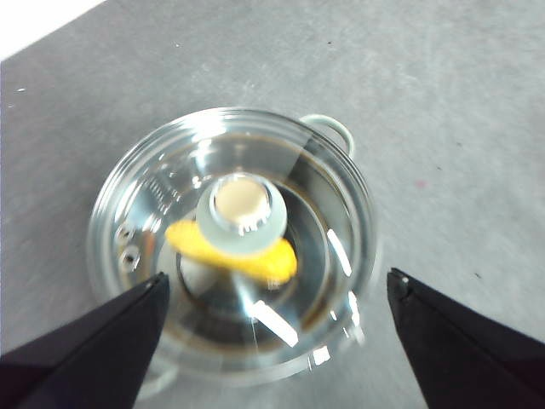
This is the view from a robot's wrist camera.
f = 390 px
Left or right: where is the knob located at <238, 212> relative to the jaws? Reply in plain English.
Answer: My answer: left.
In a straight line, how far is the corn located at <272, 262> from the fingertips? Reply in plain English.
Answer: Around 239 millimeters, I'd say.
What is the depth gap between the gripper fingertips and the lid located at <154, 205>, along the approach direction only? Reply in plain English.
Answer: Estimated 225 millimeters.
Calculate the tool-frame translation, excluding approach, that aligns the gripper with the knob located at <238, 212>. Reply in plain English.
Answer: Go 29 millimeters to the left and 32 millimeters down.
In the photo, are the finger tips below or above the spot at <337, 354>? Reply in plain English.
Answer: In the photo, the finger tips are above the spot at <337, 354>.
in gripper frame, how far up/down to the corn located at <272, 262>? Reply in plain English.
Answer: The up/down move of the end effector in its own frame that lines it up with the corn located at <272, 262> is 110 millimeters down.
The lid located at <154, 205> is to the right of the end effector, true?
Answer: No.
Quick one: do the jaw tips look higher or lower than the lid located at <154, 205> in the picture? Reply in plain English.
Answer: The jaw tips are lower in the picture.
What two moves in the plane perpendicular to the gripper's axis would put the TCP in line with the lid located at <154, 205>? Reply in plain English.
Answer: Aligning the claw with the lid located at <154, 205> in the tool frame takes 116 millimeters to the left and 56 millimeters down.
